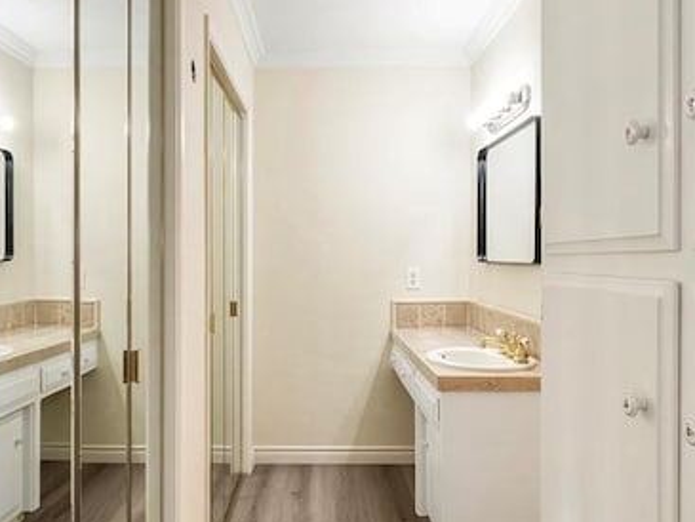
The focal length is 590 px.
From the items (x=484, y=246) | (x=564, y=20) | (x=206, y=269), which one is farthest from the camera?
(x=484, y=246)

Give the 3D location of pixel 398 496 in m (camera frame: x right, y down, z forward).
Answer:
(0.27, 1.28, 3.19)

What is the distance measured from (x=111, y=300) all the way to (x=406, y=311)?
2485mm

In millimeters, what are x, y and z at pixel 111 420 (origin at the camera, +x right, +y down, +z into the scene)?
(-552, 371, 1344)

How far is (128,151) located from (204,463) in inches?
49.5

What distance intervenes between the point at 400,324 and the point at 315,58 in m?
1.72

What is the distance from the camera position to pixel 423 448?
9.08ft

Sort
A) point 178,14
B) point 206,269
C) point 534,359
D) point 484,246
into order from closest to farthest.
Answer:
1. point 178,14
2. point 206,269
3. point 534,359
4. point 484,246

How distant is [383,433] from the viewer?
144 inches

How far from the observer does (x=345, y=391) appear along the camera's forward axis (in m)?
3.66

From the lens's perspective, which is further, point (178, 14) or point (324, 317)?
point (324, 317)

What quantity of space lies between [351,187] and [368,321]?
83 cm

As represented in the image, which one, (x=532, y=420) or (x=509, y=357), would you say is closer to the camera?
(x=532, y=420)

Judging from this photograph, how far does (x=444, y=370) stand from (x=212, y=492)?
3.89 feet

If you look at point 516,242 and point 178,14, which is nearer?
point 178,14

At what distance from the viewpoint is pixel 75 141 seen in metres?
1.16

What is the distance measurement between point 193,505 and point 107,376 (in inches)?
33.0

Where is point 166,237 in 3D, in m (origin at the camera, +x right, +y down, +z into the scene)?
(-0.53, -0.07, 1.70)

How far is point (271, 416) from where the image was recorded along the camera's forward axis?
12.0 ft

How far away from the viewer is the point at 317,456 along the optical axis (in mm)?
3657

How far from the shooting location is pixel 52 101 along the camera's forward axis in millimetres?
1070

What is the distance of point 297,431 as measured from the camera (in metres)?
3.66

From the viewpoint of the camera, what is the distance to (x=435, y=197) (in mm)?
3660
